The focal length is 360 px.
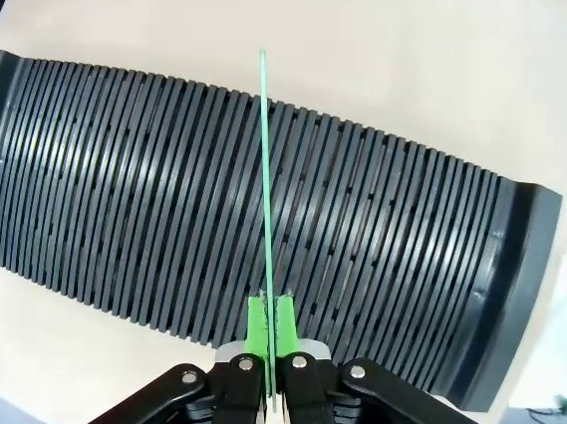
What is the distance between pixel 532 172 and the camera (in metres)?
0.259

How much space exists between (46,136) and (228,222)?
0.157m

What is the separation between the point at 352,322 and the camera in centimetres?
23.8

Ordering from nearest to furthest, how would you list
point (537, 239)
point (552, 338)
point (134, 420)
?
point (134, 420), point (537, 239), point (552, 338)

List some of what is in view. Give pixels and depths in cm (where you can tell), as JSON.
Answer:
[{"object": "PCB", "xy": [267, 205]}, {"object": "rack", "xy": [136, 205], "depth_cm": 23.2}]

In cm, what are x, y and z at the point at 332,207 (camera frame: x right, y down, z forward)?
(3.2, -0.3, 23.7)

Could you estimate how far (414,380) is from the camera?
0.243 metres

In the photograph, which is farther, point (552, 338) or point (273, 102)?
point (552, 338)

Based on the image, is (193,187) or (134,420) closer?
(134,420)

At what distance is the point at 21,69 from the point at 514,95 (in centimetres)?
41.5

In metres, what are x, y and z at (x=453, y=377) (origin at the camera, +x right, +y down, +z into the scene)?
(0.133, 0.128, 0.239)

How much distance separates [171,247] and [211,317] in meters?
0.055

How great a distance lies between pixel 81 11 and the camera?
244 millimetres

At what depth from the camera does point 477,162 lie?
257mm

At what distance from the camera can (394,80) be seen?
0.831 feet

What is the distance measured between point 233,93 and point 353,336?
0.610 ft

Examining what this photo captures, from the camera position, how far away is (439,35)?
25.2 cm

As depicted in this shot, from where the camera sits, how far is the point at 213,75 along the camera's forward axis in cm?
25.0
